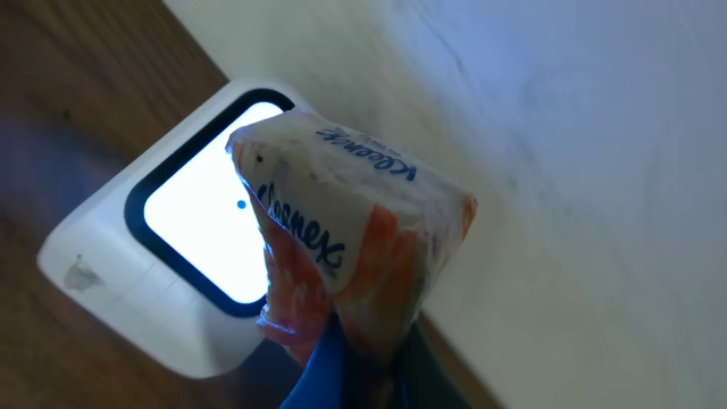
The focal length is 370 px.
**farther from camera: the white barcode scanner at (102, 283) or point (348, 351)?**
Farther: the white barcode scanner at (102, 283)

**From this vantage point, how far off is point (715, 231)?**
Point (715, 231) sits about 16.2 cm away.

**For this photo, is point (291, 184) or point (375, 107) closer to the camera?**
Point (291, 184) is nearer the lens.

